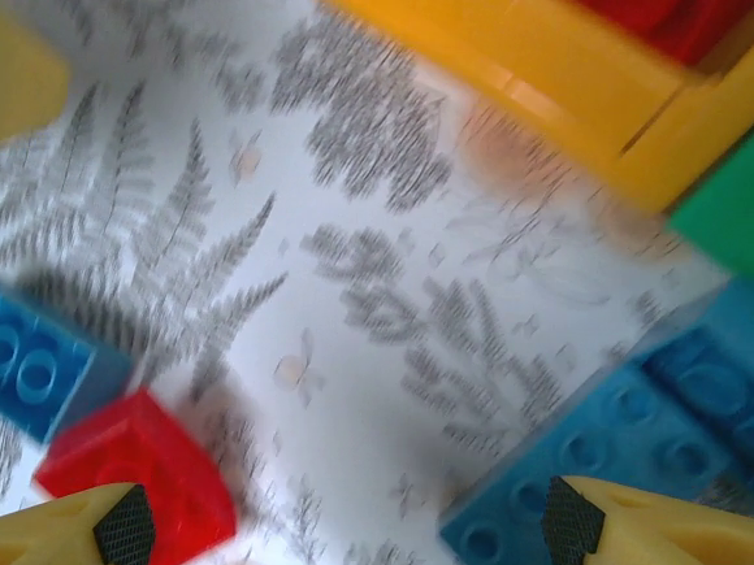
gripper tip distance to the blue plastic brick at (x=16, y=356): 119 millimetres
